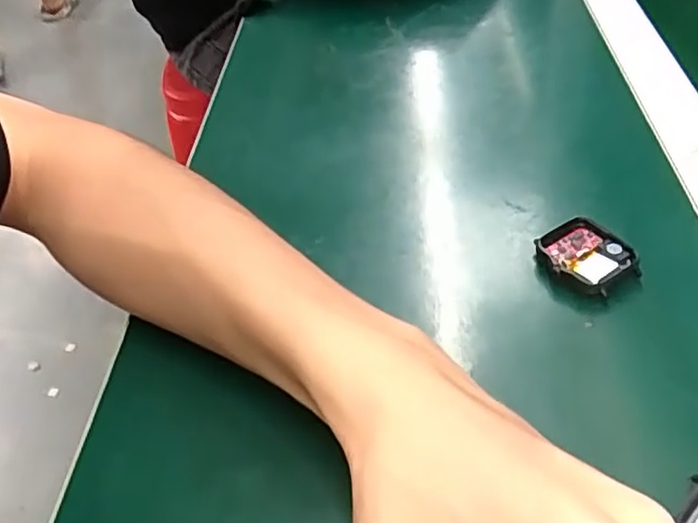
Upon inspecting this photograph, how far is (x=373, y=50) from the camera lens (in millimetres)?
514

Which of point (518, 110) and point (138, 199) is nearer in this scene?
point (138, 199)

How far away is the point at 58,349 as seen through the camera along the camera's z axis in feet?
4.437

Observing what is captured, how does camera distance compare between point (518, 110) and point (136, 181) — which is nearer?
point (136, 181)

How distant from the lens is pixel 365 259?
33.9 cm

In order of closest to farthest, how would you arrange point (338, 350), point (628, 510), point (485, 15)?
point (628, 510) → point (338, 350) → point (485, 15)

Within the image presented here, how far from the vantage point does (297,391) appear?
246 mm

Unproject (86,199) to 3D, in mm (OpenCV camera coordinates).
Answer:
(-123, -30, 315)

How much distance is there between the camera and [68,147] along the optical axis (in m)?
0.346

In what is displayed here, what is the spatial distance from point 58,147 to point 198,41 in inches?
29.24

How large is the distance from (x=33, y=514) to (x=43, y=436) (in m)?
0.144

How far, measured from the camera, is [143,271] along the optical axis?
0.970ft

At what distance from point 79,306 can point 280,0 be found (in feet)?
3.375

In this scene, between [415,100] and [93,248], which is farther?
[415,100]

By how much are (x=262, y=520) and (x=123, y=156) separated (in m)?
0.194

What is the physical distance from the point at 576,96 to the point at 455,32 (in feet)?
0.473

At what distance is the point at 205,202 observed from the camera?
12.07 inches

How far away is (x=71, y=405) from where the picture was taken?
1271 millimetres

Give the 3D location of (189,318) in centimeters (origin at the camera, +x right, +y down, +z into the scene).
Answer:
(-6.7, 2.4, 28.2)

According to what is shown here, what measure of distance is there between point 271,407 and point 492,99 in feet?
0.874

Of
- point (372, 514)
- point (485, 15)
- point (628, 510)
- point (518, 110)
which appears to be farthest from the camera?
point (485, 15)

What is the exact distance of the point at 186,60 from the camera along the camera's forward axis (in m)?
1.080

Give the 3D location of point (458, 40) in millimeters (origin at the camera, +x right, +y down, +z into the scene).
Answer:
(90, -180, 507)
